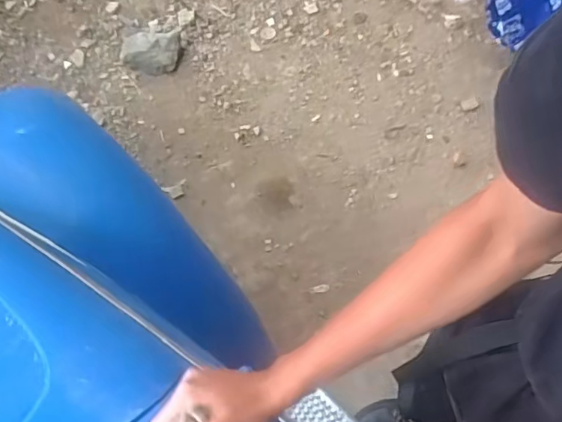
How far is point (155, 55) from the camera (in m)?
1.754
